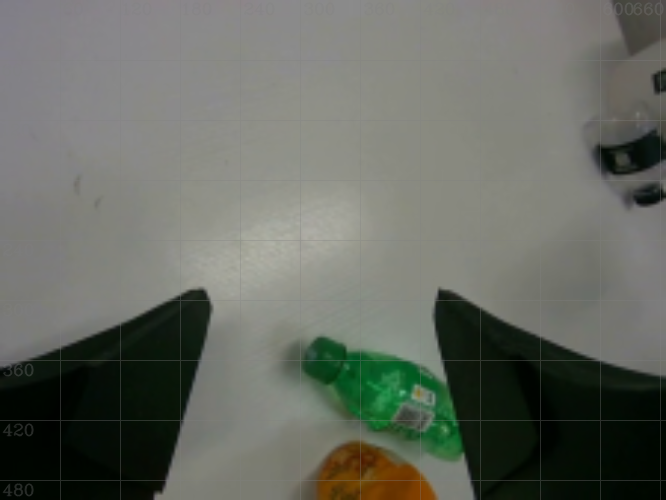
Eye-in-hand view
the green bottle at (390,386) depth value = 28.8cm
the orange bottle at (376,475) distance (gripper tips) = 19.4cm
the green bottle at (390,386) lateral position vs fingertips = 4.5cm to the right
